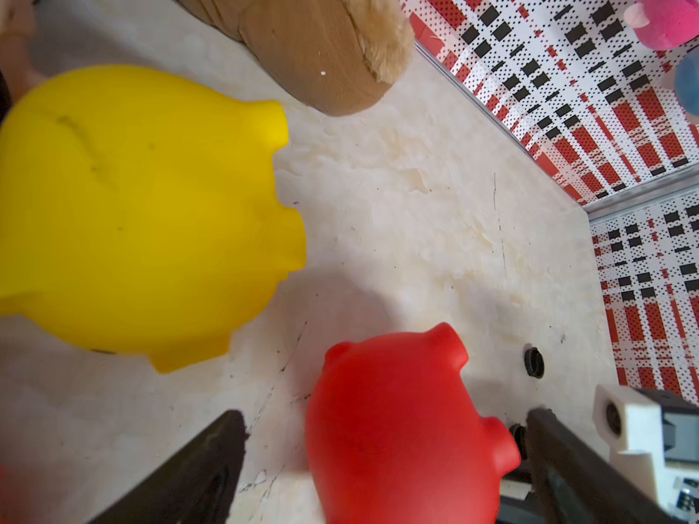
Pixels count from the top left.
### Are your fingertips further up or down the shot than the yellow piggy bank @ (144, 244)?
down

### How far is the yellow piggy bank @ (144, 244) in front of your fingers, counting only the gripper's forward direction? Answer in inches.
1

